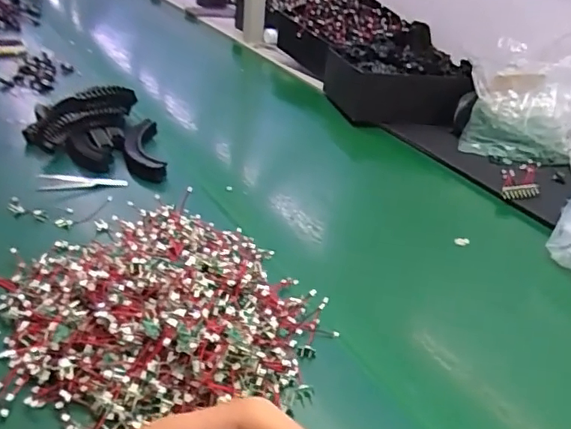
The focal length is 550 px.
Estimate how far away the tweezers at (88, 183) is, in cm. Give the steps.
Edge pixels: (40, 186), (128, 185)
Physical span parallel to the image plane ≈ 10.8 cm
Span in pixels = √((128 - 40)² + (186 - 185)²) = 88 px
Depth = focal length × physical span / span in pixels = 550 × 10.8 / 88 = 67.5 cm
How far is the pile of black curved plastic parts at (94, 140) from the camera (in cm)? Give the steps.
Edge pixels: (25, 139), (166, 163)
Physical span parallel to the image plane ≈ 19.4 cm
Span in pixels = √((166 - 25)² + (163 - 139)²) = 143 px
Depth = focal length × physical span / span in pixels = 550 × 19.4 / 143 = 74.6 cm
